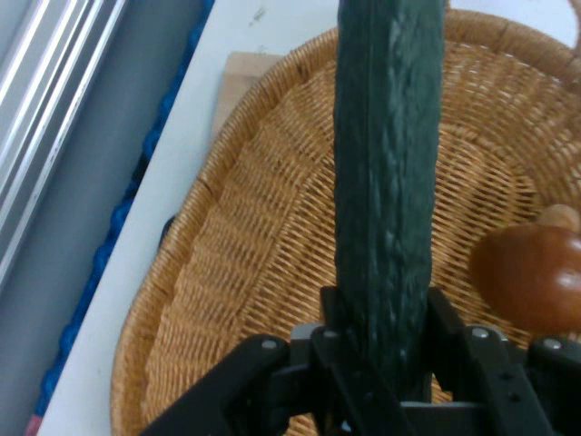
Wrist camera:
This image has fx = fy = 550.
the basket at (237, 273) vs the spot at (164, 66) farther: spot at (164, 66)
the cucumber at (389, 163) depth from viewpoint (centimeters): 14
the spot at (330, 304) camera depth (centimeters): 16
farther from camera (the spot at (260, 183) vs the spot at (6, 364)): spot at (6, 364)
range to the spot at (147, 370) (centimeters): 36
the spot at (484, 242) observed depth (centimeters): 33
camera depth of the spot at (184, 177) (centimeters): 40
